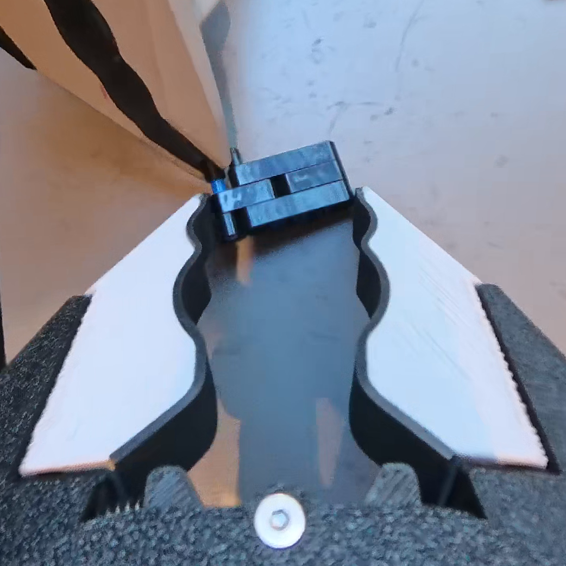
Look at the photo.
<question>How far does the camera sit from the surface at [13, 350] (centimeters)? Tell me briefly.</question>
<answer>About 16.5 centimetres.</answer>
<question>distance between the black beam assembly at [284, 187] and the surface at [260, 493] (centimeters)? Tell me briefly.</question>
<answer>Somewhere around 9.9 centimetres.</answer>
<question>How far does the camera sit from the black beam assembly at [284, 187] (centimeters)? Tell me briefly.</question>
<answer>Estimated at 14.8 centimetres.</answer>
